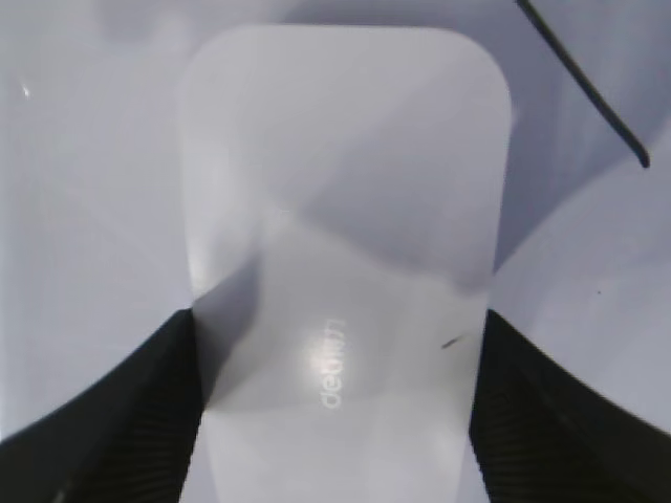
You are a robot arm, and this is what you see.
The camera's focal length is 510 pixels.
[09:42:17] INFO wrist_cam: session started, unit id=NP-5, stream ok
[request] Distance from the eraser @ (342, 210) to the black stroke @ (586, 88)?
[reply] Roughly 6.8 cm.
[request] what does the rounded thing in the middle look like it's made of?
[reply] it looks like smooth, slightly shiny plastic.
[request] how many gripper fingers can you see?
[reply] two
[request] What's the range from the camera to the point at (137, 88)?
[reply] Maybe 11.5 cm.
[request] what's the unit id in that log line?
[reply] NP-5
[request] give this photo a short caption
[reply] white rounded object between dark gripper fingers
